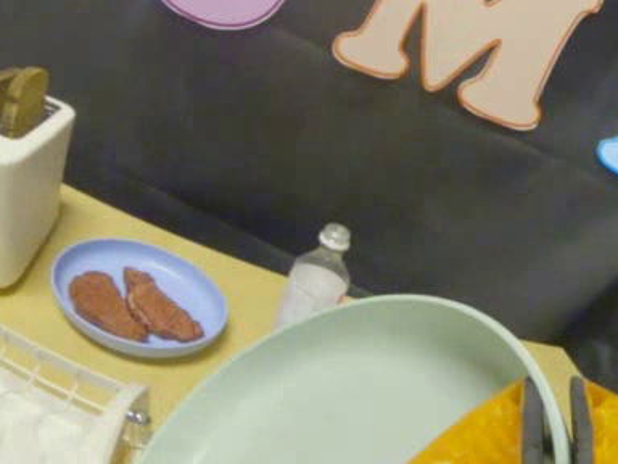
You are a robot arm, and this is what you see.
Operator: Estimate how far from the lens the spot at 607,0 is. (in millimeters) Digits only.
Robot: 716
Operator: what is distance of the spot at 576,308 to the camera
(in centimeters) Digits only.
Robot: 85.3
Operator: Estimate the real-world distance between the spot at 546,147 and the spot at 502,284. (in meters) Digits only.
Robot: 0.294
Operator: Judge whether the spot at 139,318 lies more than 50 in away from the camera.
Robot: no
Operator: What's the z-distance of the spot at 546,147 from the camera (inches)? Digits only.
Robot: 31.9
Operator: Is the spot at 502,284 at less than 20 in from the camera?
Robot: no
